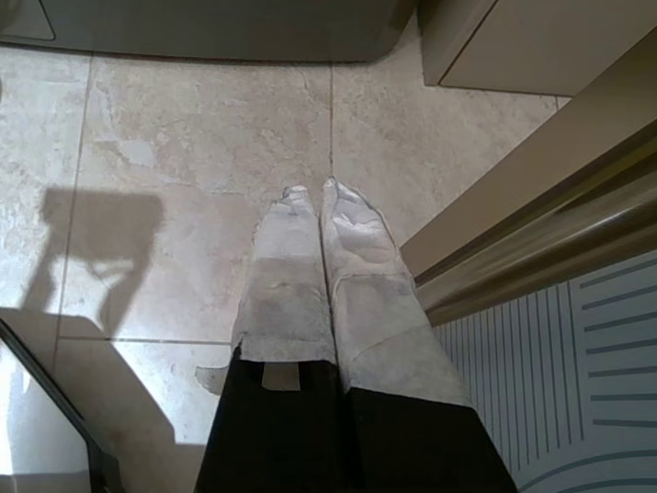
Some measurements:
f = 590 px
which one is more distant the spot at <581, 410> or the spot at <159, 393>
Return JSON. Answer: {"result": "spot at <159, 393>"}
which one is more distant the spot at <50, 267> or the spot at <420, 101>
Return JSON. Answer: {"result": "spot at <420, 101>"}
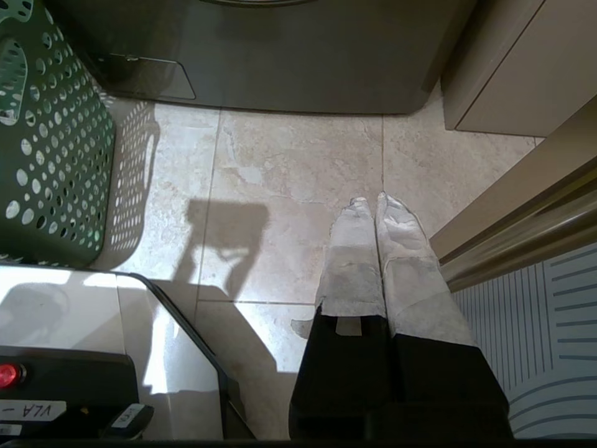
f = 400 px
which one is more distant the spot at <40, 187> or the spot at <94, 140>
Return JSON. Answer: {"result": "spot at <94, 140>"}
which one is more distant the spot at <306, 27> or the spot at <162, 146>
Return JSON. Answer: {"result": "spot at <162, 146>"}
